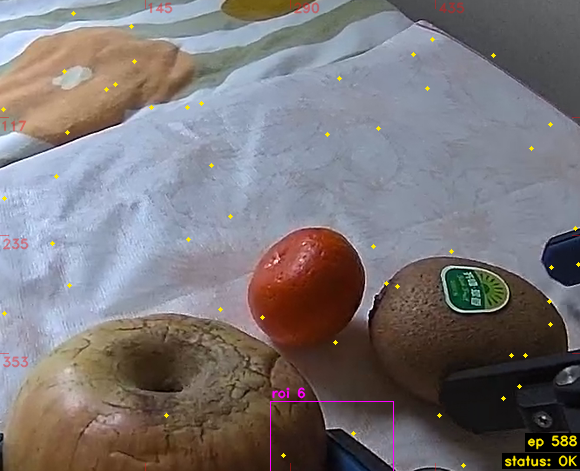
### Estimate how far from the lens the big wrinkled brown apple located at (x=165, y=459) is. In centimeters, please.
10.9

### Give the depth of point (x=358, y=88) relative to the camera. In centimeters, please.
35.0

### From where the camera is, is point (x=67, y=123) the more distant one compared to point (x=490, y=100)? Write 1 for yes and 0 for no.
1

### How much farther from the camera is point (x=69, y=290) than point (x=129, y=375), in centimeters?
9.9

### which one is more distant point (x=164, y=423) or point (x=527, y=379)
point (x=527, y=379)

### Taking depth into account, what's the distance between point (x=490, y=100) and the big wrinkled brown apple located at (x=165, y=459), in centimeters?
29.0

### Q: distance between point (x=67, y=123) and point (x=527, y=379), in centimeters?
60.6

